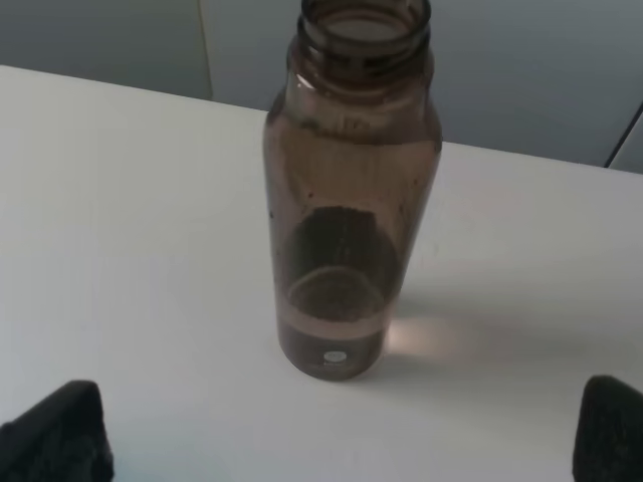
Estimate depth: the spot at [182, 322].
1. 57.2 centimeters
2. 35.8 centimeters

2.

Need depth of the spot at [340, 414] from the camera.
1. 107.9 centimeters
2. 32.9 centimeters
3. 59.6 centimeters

2.

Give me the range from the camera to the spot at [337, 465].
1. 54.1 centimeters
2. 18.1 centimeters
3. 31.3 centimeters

3.

